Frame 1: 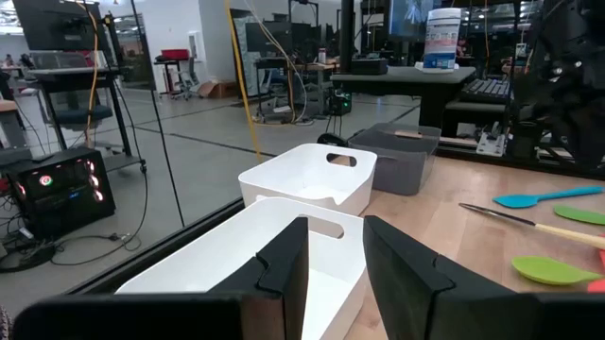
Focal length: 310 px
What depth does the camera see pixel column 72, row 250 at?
Pixel column 72, row 250 sits 1.82 meters from the camera.
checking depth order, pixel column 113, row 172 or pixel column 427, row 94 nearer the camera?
Of pixel column 427, row 94 and pixel column 113, row 172, the one nearer the lens is pixel column 427, row 94.
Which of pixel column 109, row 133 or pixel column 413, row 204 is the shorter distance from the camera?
Depth-wise, of pixel column 109, row 133 and pixel column 413, row 204, the nearer is pixel column 413, row 204.
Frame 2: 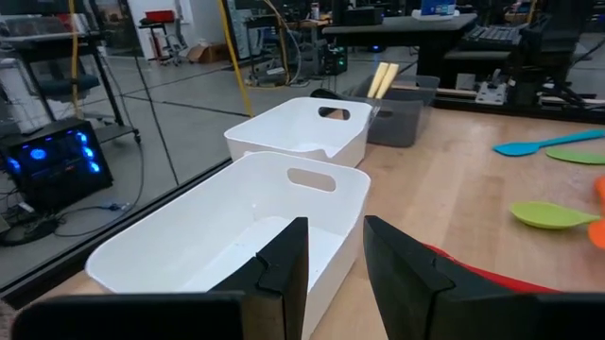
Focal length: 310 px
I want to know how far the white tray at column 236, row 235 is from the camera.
The camera sees the white tray at column 236, row 235 at a depth of 0.32 meters.
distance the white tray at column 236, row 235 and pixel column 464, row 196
Measured in 3D, the distance from the white tray at column 236, row 235 to pixel column 464, row 196 is 0.28 meters.
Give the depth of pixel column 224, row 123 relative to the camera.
The photo places pixel column 224, row 123 at a depth of 3.28 meters.
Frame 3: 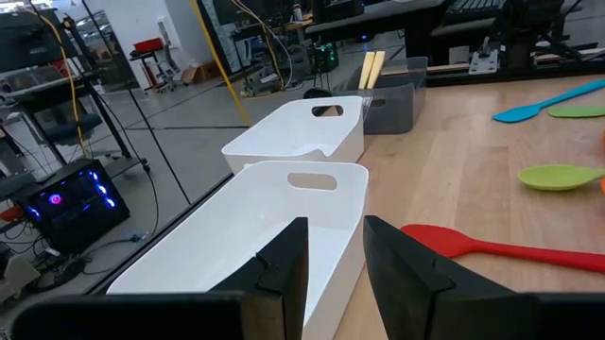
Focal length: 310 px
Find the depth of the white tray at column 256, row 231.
In this image, the depth of the white tray at column 256, row 231 is roughly 0.33 meters.
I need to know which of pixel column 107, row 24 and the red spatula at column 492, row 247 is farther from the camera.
Between pixel column 107, row 24 and the red spatula at column 492, row 247, the greater distance from the camera belongs to pixel column 107, row 24.
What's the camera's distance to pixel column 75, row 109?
The distance from the camera to pixel column 75, row 109 is 2.59 meters.
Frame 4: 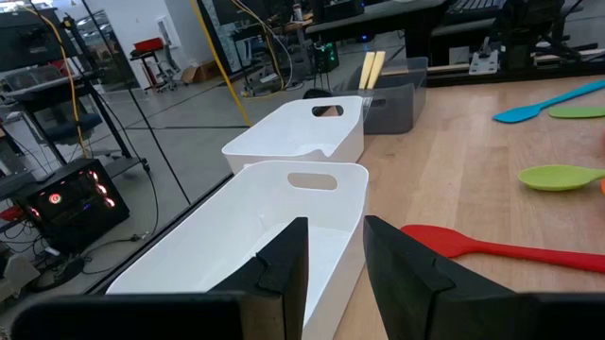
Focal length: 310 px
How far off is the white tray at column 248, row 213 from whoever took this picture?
The z-distance from the camera to the white tray at column 248, row 213 is 0.32 meters.
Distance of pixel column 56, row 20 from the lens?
In camera coordinates, pixel column 56, row 20 has a depth of 2.51 meters.
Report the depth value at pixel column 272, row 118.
Pixel column 272, row 118 has a depth from the camera of 0.48 meters.
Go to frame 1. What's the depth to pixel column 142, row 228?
Pixel column 142, row 228 has a depth from the camera of 2.04 meters.
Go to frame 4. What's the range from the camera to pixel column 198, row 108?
Pixel column 198, row 108 sits 4.87 meters from the camera.
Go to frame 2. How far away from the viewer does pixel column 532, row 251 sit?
Pixel column 532, row 251 is at a depth of 0.29 meters.
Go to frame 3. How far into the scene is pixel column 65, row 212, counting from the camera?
The camera sees pixel column 65, row 212 at a depth of 1.98 meters.
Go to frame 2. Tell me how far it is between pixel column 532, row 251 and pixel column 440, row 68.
Measured in 3D, the distance from pixel column 532, row 251 to pixel column 440, row 68 is 0.86 meters.
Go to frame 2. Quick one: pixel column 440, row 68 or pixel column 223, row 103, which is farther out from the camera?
Given pixel column 223, row 103 and pixel column 440, row 68, the farther one from the lens is pixel column 223, row 103.
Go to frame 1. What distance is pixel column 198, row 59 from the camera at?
Seen from the camera, pixel column 198, row 59 lies at a depth of 6.08 meters.
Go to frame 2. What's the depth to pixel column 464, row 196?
In camera coordinates, pixel column 464, row 196 has a depth of 0.38 meters.
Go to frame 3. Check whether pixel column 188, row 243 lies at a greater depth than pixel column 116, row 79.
nope
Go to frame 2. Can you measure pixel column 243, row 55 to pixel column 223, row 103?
Measured point to point, pixel column 243, row 55 and pixel column 223, row 103 are 1.85 meters apart.
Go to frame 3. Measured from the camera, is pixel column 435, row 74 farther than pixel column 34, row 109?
nope
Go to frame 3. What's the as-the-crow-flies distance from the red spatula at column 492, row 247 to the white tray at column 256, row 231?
Taking depth into account, the red spatula at column 492, row 247 and the white tray at column 256, row 231 are 0.22 meters apart.
